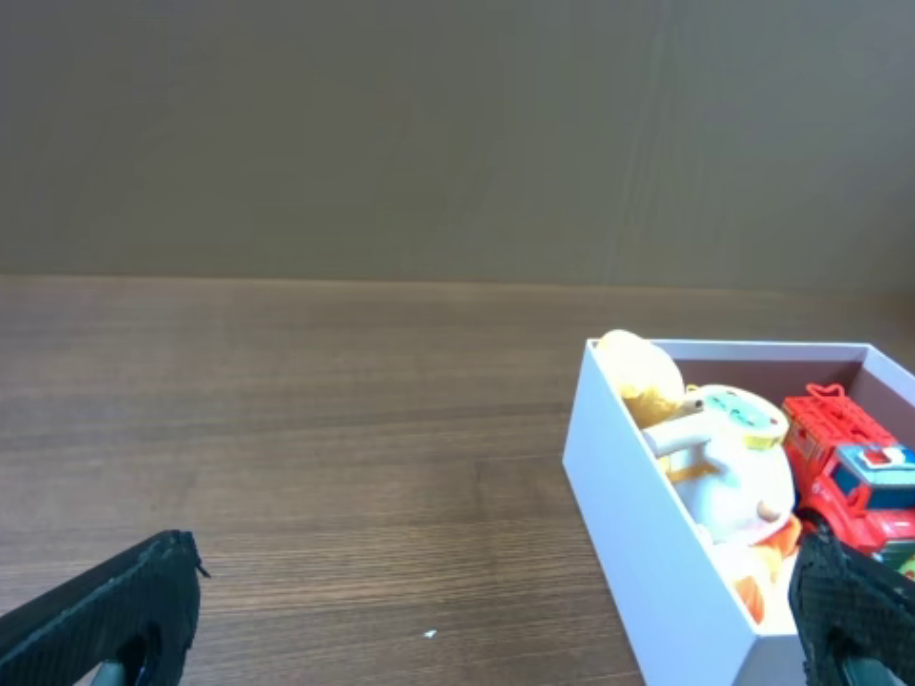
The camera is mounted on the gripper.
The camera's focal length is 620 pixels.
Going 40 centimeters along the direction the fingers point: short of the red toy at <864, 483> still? No
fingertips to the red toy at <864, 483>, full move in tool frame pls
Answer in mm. Right by 182 millimeters, down by 125 millimeters, forward by 175 millimeters
